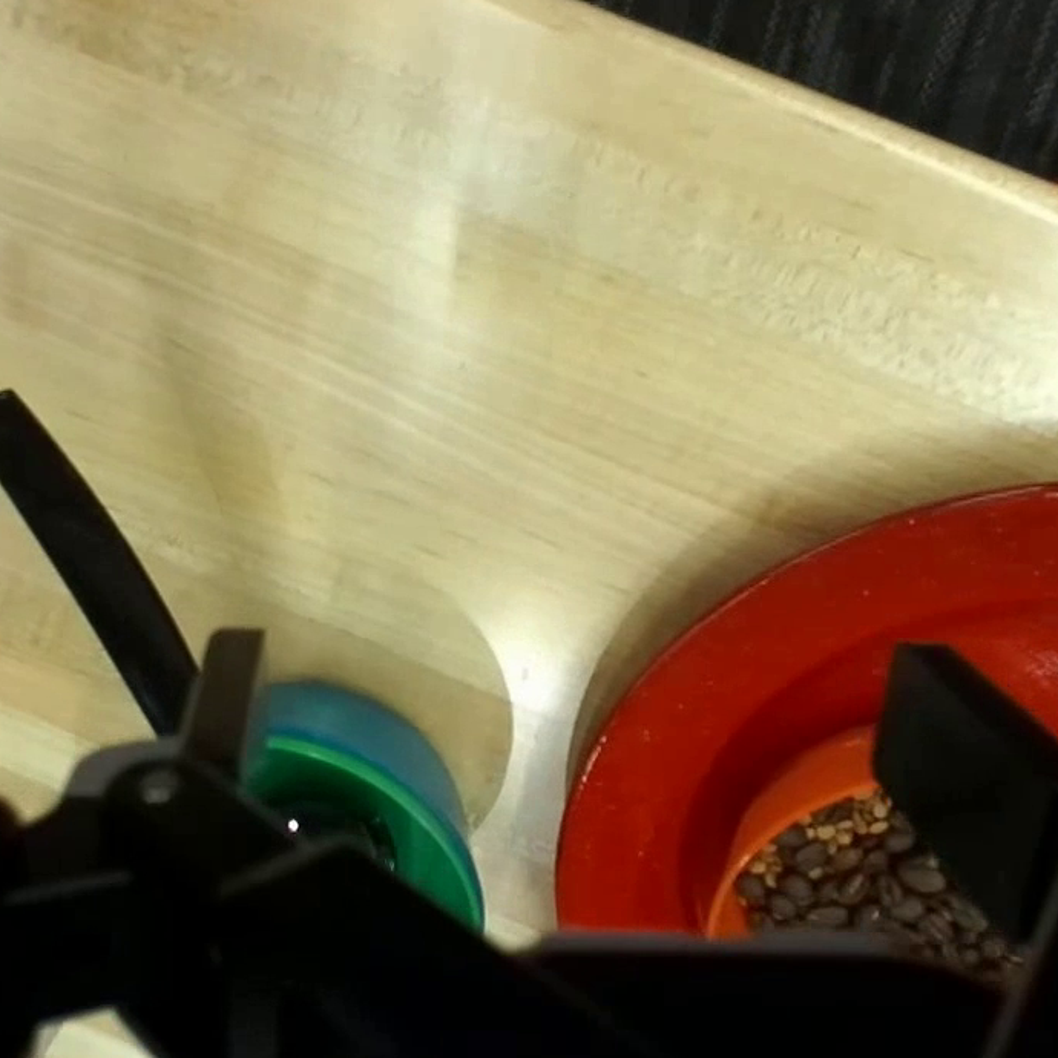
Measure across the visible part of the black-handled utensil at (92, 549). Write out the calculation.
Physical size ≈ 1.8 cm
Edges: (58, 572), (121, 532)
Apparent size = sqrt((121 - 58)^2 + (572 - 532)^2) = 75 px
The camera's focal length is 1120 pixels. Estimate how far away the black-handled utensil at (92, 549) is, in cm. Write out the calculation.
Distance from the camera = focal length * physical size / apparent size = 1120 * 1.8 / 75 = 26.9 cm
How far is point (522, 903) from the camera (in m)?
0.379
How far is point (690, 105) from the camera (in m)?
0.271
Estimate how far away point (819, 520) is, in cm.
30.6
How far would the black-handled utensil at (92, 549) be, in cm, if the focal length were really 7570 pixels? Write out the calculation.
Distance from the camera = focal length * physical size / apparent size = 7570 * 1.8 / 75 = 181.7 cm
